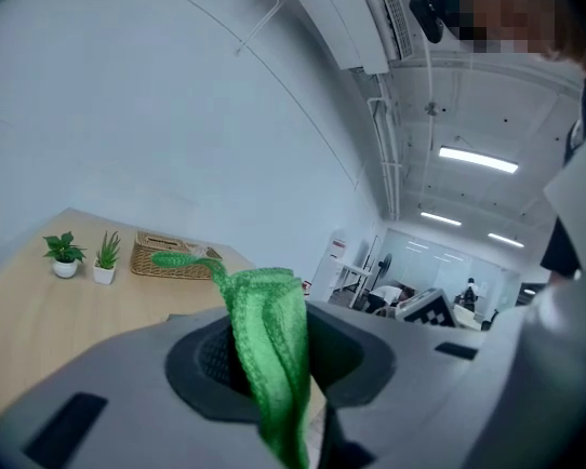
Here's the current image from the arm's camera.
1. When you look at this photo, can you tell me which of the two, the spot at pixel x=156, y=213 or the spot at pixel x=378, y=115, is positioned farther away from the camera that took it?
spot at pixel x=378, y=115
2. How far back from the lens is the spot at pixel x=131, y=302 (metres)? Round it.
0.3
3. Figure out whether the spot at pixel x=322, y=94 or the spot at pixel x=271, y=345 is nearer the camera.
spot at pixel x=271, y=345
